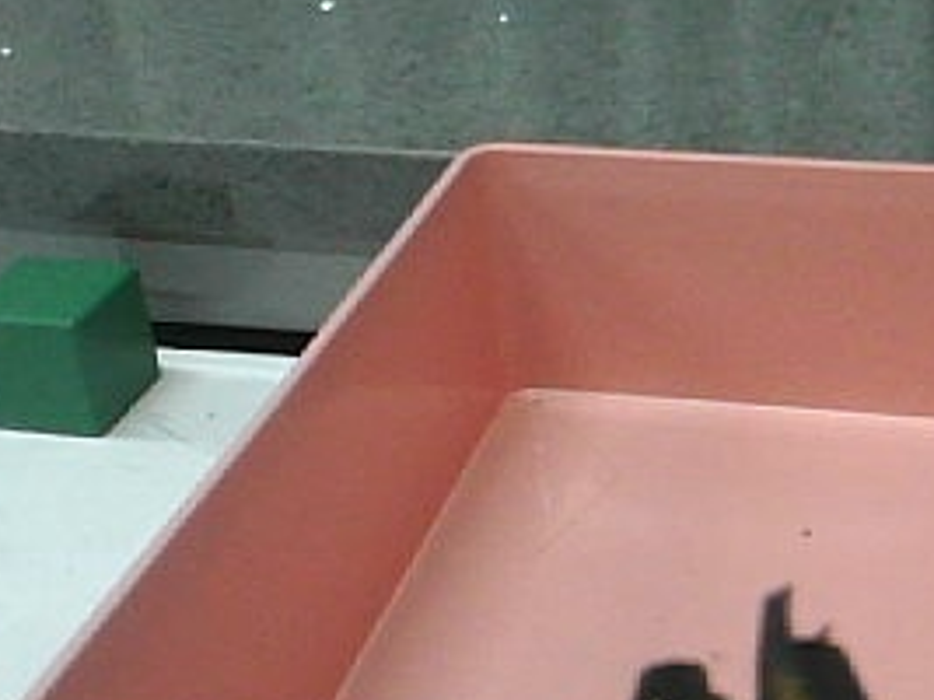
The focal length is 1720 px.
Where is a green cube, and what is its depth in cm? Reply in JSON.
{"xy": [54, 337], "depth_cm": 62.8}
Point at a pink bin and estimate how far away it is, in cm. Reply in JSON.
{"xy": [631, 393], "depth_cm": 65.4}
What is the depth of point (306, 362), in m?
0.485
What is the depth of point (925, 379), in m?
0.629
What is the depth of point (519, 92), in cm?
69.7
